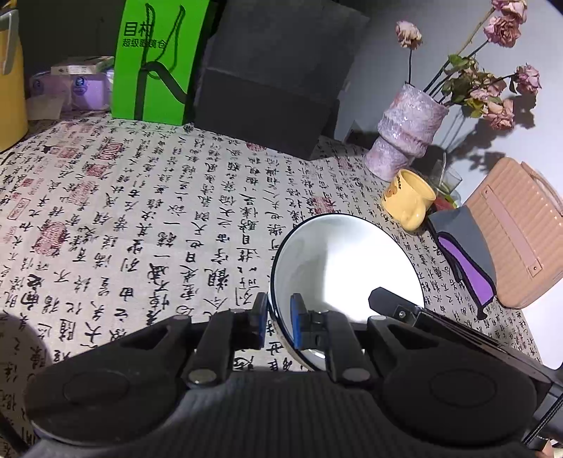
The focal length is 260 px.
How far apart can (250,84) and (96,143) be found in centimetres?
31.3

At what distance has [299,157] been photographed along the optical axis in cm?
54.2

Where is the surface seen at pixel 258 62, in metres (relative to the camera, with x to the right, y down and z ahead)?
(-0.040, -0.318, 0.411)

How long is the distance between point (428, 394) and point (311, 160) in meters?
0.548

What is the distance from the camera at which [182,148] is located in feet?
1.447

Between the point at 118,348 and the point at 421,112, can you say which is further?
the point at 421,112

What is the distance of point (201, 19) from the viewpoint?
0.342 m

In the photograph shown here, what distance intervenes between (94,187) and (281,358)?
342 millimetres

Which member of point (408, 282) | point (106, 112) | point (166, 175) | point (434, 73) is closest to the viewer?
point (408, 282)

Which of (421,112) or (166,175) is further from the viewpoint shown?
(421,112)

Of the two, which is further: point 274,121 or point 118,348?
point 274,121

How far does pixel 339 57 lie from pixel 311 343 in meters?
0.473

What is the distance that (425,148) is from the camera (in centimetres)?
54.2

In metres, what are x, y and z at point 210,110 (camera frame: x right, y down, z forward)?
(-0.142, -0.251, 0.480)

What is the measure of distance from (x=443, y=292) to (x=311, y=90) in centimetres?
44.2

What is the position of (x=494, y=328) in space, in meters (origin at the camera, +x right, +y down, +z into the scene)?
(0.439, 0.193, 0.378)

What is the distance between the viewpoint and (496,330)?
1.228ft

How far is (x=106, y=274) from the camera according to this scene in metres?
0.241

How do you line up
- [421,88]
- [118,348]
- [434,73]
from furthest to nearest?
[421,88] > [434,73] > [118,348]

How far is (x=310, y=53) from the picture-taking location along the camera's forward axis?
391 mm

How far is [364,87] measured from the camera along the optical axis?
146.6 cm

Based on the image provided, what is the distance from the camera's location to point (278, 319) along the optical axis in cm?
13.7

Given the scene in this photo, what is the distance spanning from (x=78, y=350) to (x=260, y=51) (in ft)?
1.703
